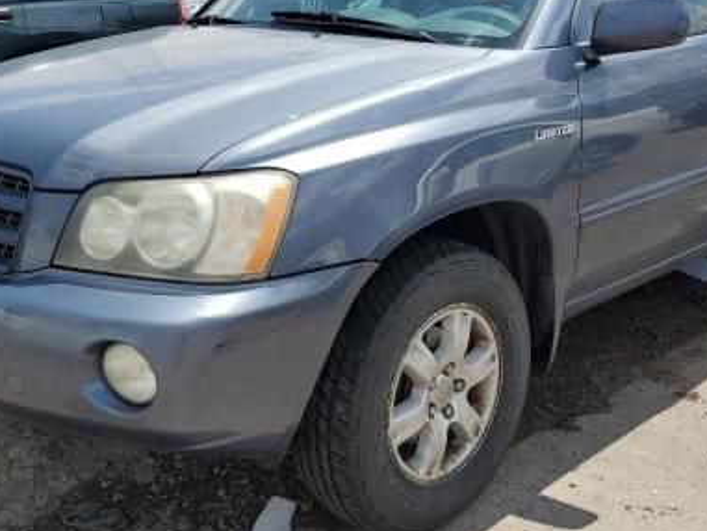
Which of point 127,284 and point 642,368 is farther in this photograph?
point 642,368

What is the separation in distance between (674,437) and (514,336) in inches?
33.5

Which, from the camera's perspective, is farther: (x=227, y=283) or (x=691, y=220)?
(x=691, y=220)

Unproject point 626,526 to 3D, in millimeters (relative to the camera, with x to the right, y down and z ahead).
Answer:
(754, 719, 2795)

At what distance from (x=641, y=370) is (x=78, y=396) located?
2326 millimetres

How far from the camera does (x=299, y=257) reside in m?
2.19

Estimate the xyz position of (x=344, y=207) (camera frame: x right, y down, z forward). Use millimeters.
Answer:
(-21, -132, 2255)

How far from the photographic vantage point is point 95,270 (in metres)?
2.22

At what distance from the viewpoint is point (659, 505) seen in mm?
2899

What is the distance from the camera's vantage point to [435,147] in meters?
2.45

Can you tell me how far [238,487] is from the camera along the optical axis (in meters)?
2.94

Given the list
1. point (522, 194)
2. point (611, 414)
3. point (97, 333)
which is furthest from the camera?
point (611, 414)

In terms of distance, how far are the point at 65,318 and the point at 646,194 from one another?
192 cm

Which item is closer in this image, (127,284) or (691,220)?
(127,284)

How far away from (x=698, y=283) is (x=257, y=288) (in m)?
3.20

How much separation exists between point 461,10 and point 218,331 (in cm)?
142

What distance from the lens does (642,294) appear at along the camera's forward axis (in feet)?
15.1

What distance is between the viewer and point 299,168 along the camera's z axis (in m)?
2.20

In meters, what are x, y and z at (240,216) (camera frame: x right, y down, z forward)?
(-0.24, -0.11, 2.16)

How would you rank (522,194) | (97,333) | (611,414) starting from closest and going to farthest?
(97,333) < (522,194) < (611,414)

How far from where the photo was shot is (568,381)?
3.67 metres

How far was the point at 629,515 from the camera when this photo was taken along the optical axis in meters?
2.85

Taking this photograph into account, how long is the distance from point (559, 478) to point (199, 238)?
1.46m
